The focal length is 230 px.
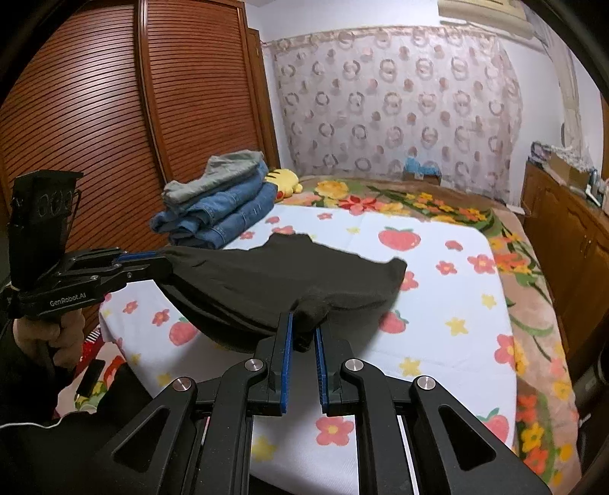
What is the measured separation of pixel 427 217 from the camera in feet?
3.224

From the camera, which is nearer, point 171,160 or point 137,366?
point 137,366

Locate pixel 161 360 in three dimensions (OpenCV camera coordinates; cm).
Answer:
(-17.6, 12.2, 24.4)

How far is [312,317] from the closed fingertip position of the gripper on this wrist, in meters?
0.024

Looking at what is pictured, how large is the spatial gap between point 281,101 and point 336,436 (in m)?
2.503

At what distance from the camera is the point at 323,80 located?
1.655 metres

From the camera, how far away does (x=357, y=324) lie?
0.854ft

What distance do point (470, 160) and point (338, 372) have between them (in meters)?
2.120

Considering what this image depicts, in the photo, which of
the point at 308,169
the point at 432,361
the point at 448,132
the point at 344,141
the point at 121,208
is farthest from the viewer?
the point at 308,169

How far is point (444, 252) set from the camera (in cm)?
34.2

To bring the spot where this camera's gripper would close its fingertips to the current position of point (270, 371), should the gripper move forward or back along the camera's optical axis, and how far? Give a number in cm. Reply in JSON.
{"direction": "back", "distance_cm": 5.3}

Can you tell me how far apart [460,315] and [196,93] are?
1238 mm

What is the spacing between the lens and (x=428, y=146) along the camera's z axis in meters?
1.595

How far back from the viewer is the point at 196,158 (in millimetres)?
942

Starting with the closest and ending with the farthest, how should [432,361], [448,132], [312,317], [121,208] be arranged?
[312,317] < [432,361] < [121,208] < [448,132]

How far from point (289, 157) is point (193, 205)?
7.074 ft

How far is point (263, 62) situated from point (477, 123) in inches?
78.71

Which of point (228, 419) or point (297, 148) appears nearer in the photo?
point (228, 419)

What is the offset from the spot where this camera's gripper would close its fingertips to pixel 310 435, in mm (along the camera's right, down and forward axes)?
(7, 112, 37)

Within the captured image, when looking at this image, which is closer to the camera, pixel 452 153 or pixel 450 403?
pixel 450 403

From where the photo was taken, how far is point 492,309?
232 millimetres

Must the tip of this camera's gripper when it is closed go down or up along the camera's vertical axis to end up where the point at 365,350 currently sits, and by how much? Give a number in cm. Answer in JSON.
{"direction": "down", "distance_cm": 5.5}

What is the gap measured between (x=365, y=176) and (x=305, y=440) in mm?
2186

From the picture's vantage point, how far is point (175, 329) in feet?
0.935

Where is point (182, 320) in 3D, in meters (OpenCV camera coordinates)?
(-0.166, 0.081, 0.299)

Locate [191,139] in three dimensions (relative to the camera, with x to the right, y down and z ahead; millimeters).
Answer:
(-493, -555, 887)

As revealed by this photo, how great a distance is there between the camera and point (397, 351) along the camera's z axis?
0.727 ft
